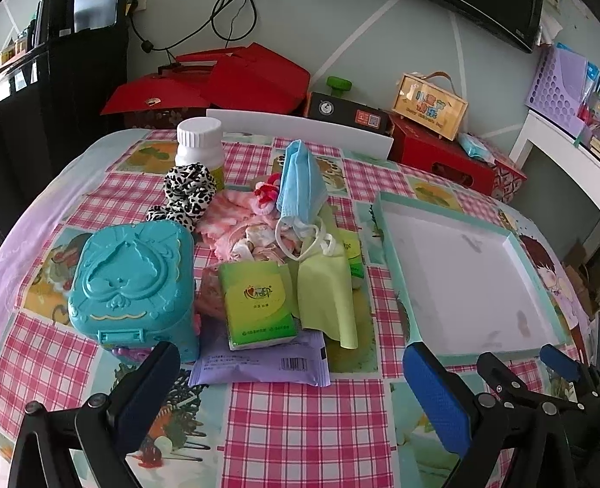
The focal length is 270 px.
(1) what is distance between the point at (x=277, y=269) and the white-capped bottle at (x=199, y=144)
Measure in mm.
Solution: 155 mm
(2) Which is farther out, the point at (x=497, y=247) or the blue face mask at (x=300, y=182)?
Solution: The point at (x=497, y=247)
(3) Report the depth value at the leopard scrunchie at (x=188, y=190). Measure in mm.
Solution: 251 mm
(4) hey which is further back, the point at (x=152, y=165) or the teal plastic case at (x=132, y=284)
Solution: The point at (x=152, y=165)
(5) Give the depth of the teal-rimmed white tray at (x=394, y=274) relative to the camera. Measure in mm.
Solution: 258 mm
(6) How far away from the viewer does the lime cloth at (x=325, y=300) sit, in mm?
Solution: 212 mm
